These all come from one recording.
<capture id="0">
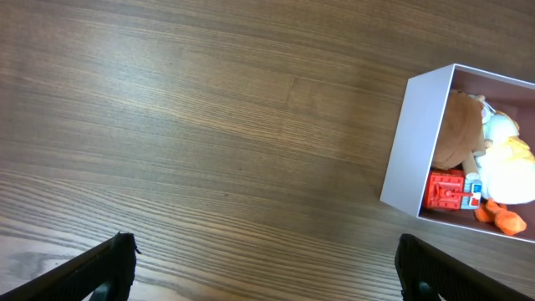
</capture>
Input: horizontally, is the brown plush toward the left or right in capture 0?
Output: Right
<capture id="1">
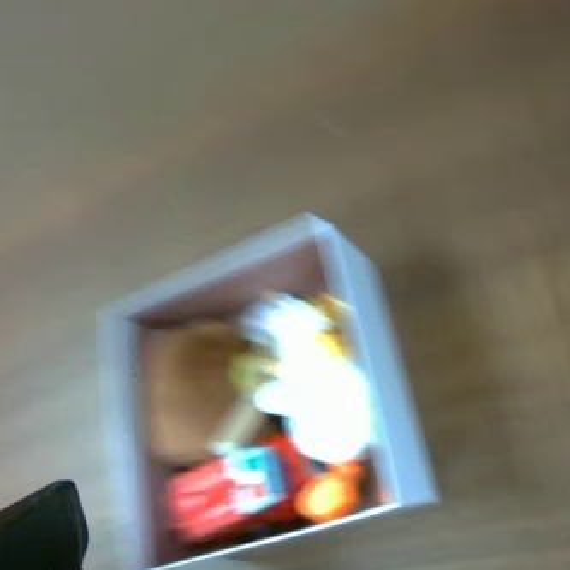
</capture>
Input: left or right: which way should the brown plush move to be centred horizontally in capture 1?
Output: Right
